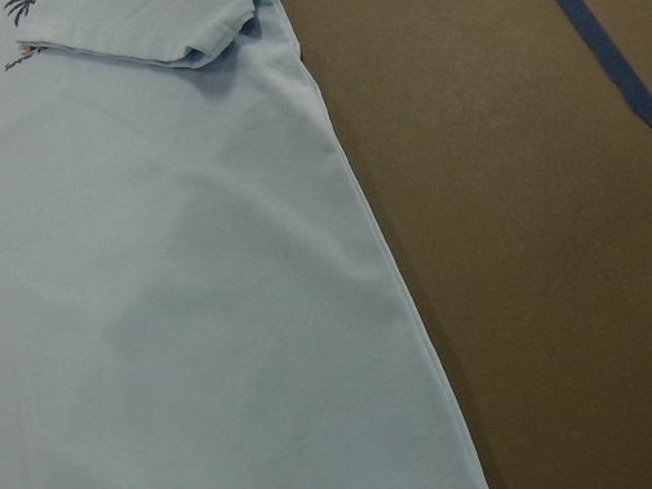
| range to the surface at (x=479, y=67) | 11.1in. |
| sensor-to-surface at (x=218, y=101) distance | 13.0in. |
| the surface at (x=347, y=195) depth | 11.0in. |
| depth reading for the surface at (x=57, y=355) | 11.9in. |
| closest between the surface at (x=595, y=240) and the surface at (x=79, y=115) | The surface at (x=595, y=240). |
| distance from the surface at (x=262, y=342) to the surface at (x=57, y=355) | 4.4in. |
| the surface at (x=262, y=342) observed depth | 10.5in. |
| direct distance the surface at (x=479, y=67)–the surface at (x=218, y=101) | 5.5in. |
